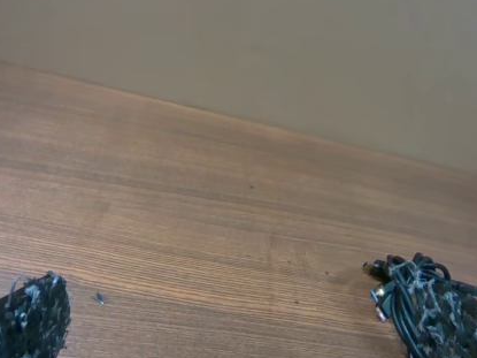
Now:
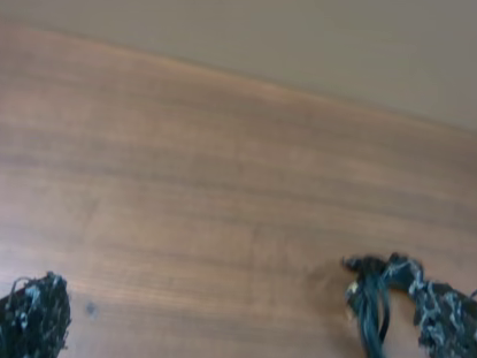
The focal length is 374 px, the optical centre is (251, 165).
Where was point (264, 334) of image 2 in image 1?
[291, 331]
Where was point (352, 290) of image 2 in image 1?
[380, 294]
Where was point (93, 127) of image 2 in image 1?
[105, 147]
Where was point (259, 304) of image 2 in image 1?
[282, 302]
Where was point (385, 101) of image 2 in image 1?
[381, 143]
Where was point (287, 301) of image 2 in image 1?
[312, 301]
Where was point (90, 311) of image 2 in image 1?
[98, 301]
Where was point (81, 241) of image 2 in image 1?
[90, 236]
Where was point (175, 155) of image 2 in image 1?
[185, 173]
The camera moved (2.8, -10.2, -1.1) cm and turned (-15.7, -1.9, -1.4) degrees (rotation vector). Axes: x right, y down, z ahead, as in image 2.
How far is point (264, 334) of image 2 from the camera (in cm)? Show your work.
Match in image 1: (291, 331)
Lens distortion: small
With the camera's turn undone = (291, 331) rotated by (15.7, 1.9, 1.4) degrees = (298, 220)
Shift in y = 220 - 334 = -114 px
Pixels from centre = 220 - 165 = 55 px
Depth = (focal length * move down - pixels from centre * move ahead) / shift = (374 * (-10.2) - 55 * (-1.1)) / (-114) = (-3814.8 - (-60.5)) / (-114) = -3754.3 / (-114) = 32.9 cm
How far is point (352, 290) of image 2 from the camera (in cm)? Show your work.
Match in image 1: (380, 294)
Lens distortion: small
With the camera's turn undone = (380, 294) rotated by (15.7, 1.9, 1.4) degrees = (385, 191)
Shift in y = 191 - 290 = -99 px
Pixels from centre = 191 - 165 = 26 px
Depth = (focal length * move down - pixels from centre * move ahead) / shift = (374 * (-10.2) - 26 * (-1.1)) / (-99) = (-3814.8 - (-28.6)) / (-99) = -3786.2 / (-99) = 38.2 cm
